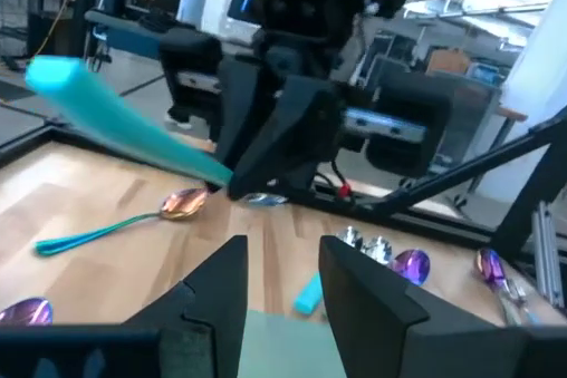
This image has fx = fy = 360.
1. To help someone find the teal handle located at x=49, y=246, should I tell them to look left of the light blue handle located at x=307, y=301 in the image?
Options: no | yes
yes
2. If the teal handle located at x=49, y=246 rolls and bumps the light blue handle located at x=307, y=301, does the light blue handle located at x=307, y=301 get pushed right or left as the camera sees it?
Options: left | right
right
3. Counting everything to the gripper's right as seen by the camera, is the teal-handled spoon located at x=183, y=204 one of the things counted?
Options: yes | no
no
